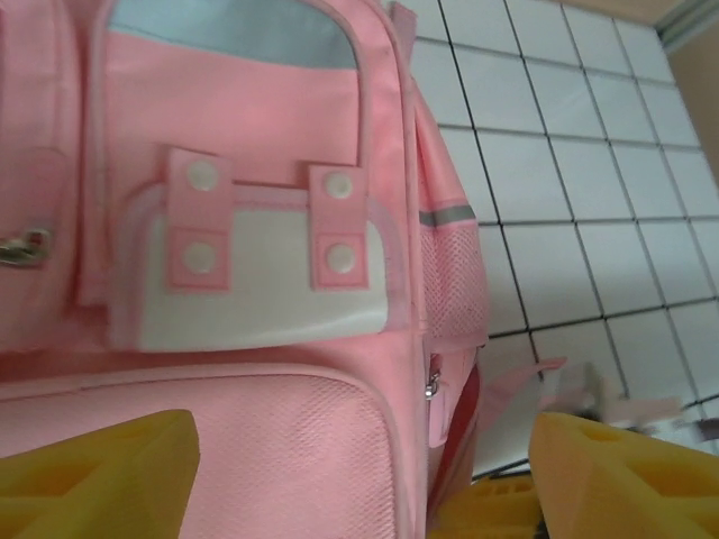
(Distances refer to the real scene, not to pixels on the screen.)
range point x=544, y=506 to point x=607, y=89: 60.4 cm.
depth excess of point x=453, y=185 over point x=291, y=174: 4.0 cm.
point x=145, y=194 depth: 17.8 cm.
sensor-to-point x=607, y=89 distance: 55.1 cm.
proximity winner point x=280, y=138 vs point x=544, y=506: Point x=544, y=506.
point x=436, y=305 depth (from camera): 23.7 cm.
d(point x=291, y=174, point x=280, y=138): 1.8 cm.
measured distance point x=453, y=185 to point x=145, y=194: 15.6 cm.
